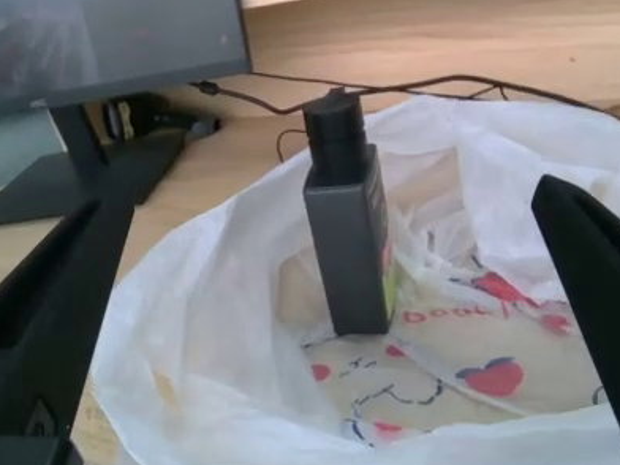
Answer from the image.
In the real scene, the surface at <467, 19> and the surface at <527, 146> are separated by 27.6 cm, point to point.
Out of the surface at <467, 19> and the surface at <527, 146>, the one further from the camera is the surface at <467, 19>.
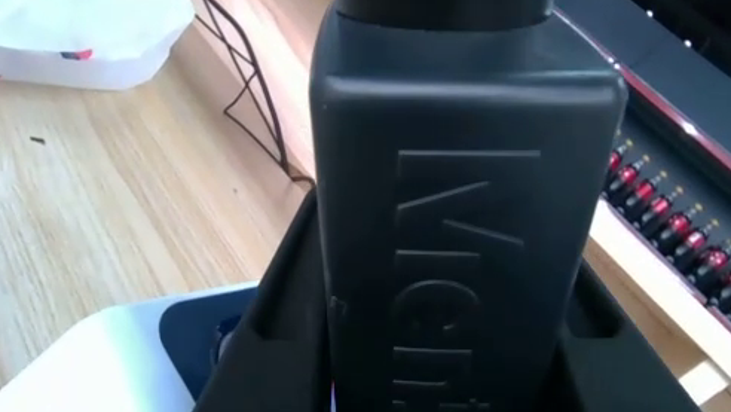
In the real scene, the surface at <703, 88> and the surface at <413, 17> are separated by 226.2 cm, point to point.
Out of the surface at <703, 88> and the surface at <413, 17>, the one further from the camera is the surface at <703, 88>.
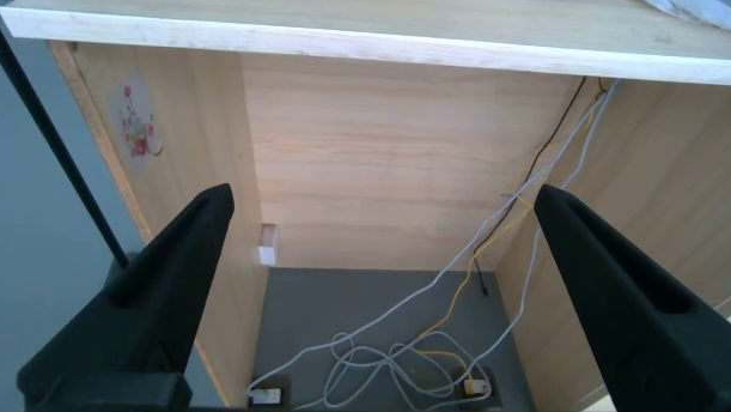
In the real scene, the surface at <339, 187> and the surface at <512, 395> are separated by 72.7 cm, point to point.
